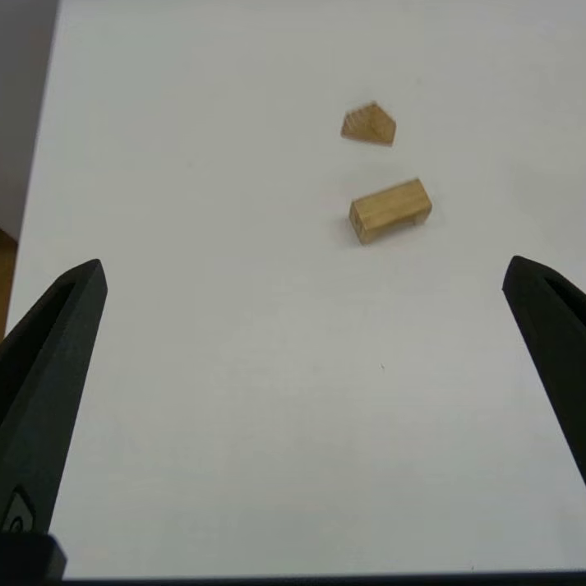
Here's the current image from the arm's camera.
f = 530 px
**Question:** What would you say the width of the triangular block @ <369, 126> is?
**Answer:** The width across the triangular block @ <369, 126> works out to 4.8 centimetres.

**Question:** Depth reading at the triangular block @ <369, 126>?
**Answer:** From where the picture was taken, the triangular block @ <369, 126> is about 47.3 centimetres away.

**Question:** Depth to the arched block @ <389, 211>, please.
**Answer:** Looking through the camera, the arched block @ <389, 211> is about 42.9 centimetres away.

